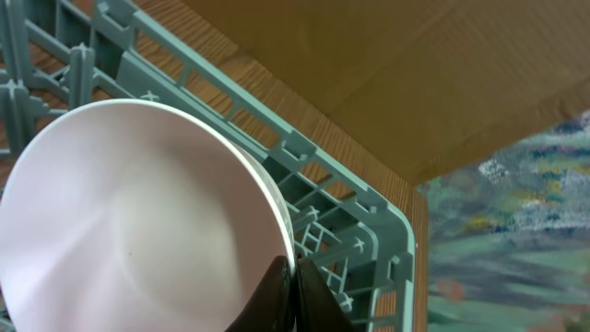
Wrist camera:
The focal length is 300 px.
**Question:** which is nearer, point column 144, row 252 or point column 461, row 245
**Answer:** Point column 144, row 252, it seems.

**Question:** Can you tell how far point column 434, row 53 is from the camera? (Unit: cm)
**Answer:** Looks like 37.0 centimetres.

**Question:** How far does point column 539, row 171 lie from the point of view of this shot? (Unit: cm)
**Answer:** Somewhere near 44.3 centimetres.

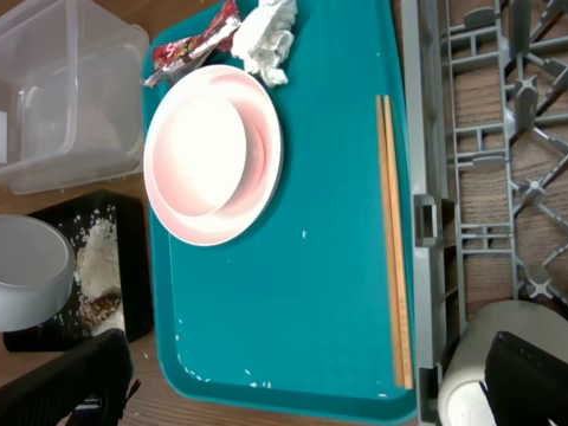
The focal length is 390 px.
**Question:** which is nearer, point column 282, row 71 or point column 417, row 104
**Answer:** Point column 417, row 104, it seems.

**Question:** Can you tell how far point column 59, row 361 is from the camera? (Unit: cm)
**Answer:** Looks like 7.7 centimetres.

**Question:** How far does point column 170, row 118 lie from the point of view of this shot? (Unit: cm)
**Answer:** Somewhere near 39.5 centimetres.

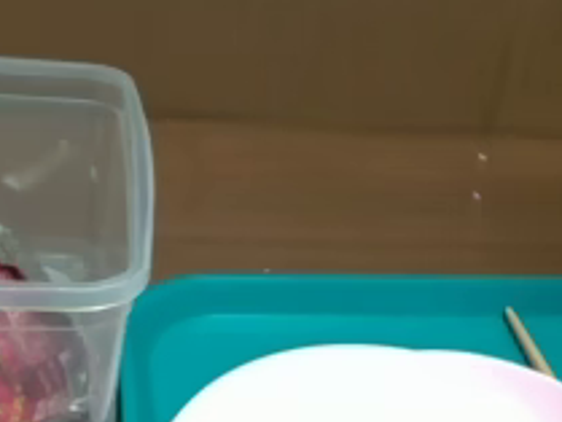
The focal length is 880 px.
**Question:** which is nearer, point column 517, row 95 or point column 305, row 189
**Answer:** Point column 305, row 189, it seems.

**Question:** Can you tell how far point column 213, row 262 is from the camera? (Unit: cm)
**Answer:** Looks like 46.2 centimetres.

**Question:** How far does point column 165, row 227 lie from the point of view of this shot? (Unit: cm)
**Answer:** Somewhere near 48.6 centimetres.

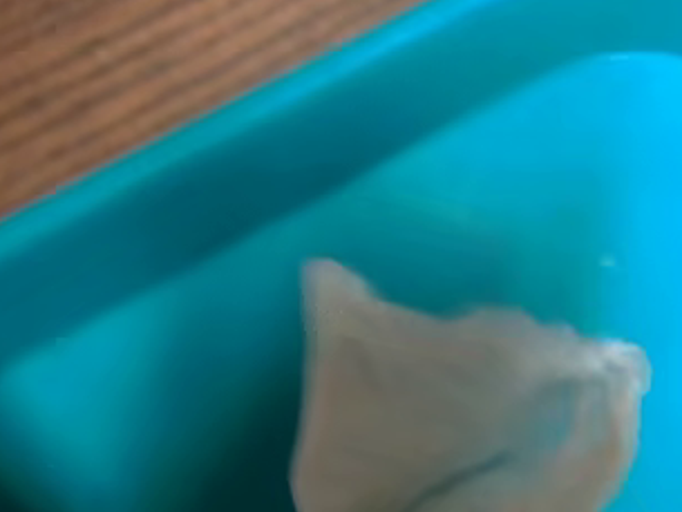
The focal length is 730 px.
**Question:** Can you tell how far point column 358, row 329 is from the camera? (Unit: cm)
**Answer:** Looks like 11.4 centimetres.

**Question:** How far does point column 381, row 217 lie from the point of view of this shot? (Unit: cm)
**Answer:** Somewhere near 11.7 centimetres.

